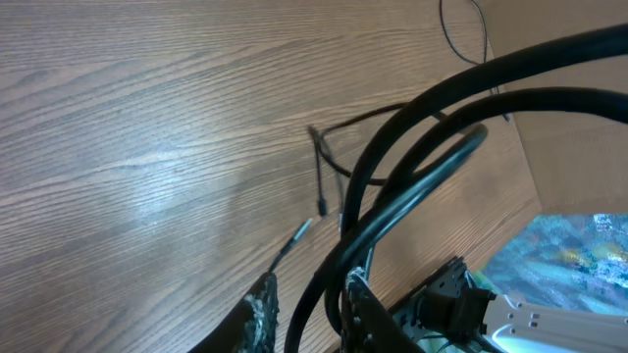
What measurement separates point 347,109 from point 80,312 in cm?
46.9

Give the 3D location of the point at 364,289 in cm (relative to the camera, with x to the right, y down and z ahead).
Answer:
(1.2, 2.8, 8.0)

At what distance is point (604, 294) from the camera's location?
826 mm

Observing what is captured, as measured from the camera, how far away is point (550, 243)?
895 millimetres

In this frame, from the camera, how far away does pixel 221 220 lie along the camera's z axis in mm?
431

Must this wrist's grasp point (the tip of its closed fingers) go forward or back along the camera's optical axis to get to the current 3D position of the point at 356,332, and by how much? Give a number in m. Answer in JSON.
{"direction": "back", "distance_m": 0.022}

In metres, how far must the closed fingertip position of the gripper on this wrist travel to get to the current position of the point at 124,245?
0.357

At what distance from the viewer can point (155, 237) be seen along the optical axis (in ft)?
1.275

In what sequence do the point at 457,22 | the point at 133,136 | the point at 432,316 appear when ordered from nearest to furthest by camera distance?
the point at 133,136
the point at 432,316
the point at 457,22

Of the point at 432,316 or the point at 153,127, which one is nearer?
the point at 153,127

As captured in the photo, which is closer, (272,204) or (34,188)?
(34,188)

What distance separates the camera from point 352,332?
77 mm

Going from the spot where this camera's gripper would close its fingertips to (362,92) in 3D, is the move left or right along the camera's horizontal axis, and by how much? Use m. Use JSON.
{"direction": "right", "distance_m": 0.089}

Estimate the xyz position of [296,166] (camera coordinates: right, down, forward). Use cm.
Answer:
(-2.9, -1.7, 50.2)

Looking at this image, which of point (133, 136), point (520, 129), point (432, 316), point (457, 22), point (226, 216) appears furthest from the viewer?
point (520, 129)

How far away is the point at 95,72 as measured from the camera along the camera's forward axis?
379 mm

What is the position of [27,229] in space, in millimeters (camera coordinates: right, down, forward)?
(-300, 55, 329)

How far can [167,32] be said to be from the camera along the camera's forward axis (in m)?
0.428

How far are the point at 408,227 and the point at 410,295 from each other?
122 mm

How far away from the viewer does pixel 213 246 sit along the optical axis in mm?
421

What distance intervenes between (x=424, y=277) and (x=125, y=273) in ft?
1.641

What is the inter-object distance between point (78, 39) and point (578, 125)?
0.986 m

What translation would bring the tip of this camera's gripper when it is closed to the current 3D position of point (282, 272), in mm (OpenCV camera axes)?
(-47, 105, 371)

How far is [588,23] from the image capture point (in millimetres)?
686

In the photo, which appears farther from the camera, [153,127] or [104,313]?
[153,127]

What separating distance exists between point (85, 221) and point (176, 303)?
14.1 cm
